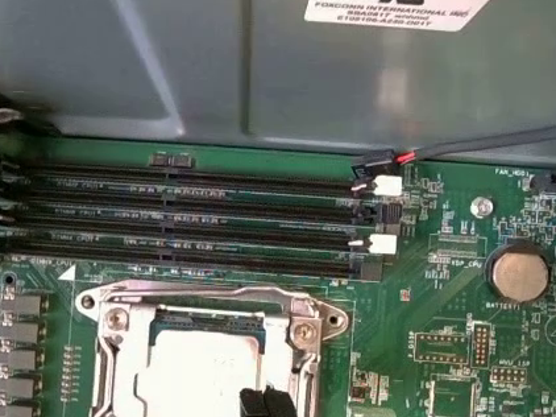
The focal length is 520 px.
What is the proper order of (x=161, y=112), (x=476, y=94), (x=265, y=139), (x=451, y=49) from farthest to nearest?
(x=265, y=139)
(x=161, y=112)
(x=476, y=94)
(x=451, y=49)

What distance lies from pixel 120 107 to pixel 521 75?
121 mm

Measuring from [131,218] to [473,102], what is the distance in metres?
0.123

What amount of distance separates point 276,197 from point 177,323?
0.061 m

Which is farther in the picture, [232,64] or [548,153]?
[548,153]

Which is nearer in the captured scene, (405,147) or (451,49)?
(451,49)

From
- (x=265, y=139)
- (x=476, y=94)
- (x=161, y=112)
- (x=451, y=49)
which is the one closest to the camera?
(x=451, y=49)

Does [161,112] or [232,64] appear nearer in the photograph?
[232,64]

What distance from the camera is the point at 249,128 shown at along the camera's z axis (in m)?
0.184

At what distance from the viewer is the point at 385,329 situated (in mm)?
200

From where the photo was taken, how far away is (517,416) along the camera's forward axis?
200 millimetres

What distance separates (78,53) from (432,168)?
13.7cm

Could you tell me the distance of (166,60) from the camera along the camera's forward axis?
0.128m

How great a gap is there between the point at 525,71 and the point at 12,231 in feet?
0.579

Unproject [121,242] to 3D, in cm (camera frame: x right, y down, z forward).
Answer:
(-6.0, 1.3, 19.5)

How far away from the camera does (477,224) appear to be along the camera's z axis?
20.7 centimetres

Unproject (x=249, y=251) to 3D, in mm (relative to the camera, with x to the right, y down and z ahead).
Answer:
(-11, 16, 198)

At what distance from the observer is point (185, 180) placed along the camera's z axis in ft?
0.653

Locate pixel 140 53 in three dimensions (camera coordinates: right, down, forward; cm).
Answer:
(-3.4, -3.8, 12.8)

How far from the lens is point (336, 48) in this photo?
0.385ft

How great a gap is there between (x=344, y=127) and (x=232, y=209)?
52 mm

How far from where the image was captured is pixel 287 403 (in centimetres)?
13.8

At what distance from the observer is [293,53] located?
12.1 cm
